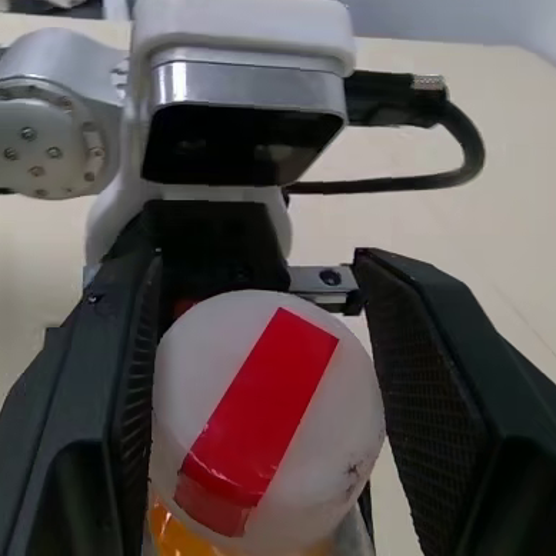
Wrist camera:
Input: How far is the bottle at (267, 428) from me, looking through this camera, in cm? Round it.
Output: 8 cm.
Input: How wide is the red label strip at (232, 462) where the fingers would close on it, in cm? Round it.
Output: 1 cm.
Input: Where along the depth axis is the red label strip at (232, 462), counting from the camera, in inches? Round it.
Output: 3 in.
